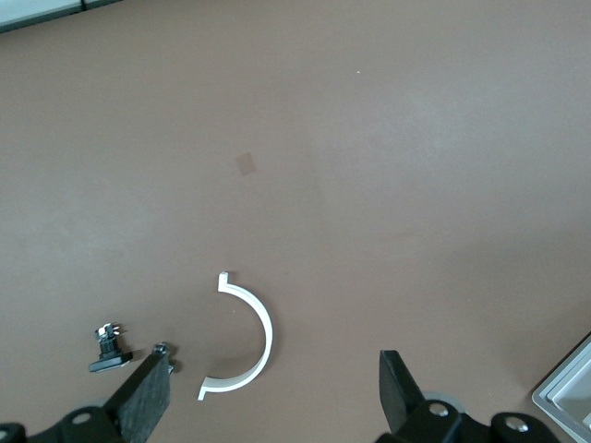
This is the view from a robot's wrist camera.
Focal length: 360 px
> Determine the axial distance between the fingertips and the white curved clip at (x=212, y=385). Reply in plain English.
In the gripper's forward direction, the gap from the tips to the white curved clip at (x=212, y=385) measures 35.2 cm.
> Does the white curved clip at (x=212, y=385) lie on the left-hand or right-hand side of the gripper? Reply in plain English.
Relative to my fingers, the white curved clip at (x=212, y=385) is on my left.
